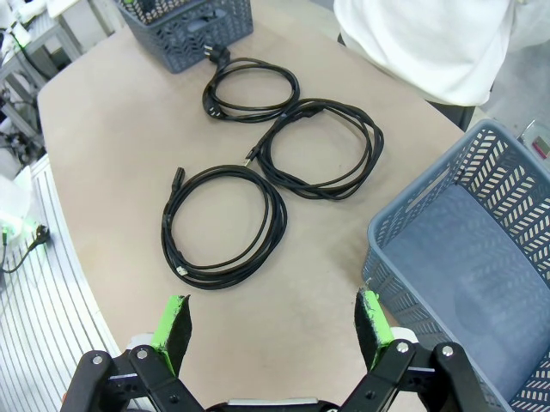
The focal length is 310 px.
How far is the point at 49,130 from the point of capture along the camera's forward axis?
21.69 inches

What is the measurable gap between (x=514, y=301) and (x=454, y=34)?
1.248 feet

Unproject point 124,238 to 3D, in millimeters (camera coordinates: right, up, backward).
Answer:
(-220, -37, -417)

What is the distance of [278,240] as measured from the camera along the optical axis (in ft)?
1.243

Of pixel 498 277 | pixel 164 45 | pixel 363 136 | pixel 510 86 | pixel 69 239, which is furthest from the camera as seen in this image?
pixel 510 86

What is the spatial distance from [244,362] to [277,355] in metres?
0.039

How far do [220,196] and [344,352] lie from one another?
0.847ft

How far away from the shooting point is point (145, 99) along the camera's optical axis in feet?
1.754

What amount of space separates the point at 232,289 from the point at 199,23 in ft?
1.533

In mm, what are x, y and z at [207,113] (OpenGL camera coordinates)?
(-113, 167, -497)

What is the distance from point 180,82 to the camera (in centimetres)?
54.1

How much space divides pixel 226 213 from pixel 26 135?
2.331 metres

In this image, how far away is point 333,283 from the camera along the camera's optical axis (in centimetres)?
35.8

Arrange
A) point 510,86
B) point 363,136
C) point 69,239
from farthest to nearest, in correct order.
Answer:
point 510,86 > point 69,239 > point 363,136

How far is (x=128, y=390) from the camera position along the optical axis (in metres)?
0.088

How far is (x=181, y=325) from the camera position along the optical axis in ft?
0.410

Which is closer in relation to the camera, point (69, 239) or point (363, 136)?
point (363, 136)

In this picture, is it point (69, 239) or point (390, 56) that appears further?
point (69, 239)

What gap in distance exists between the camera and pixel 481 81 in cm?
38.9

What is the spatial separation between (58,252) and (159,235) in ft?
1.246

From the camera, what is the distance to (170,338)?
0.354 ft

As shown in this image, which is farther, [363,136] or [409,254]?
[363,136]

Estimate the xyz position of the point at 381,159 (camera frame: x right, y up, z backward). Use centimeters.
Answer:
(15.1, 7.6, -42.1)
